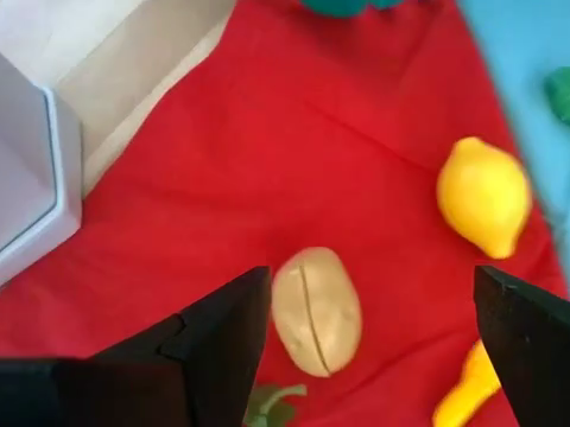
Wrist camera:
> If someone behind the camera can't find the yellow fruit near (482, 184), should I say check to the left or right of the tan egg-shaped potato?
right
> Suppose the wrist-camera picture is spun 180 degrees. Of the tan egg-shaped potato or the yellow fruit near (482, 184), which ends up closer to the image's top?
the tan egg-shaped potato
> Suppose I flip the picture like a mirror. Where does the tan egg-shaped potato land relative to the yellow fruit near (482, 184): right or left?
right
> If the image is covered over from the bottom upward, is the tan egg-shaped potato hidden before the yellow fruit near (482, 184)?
yes
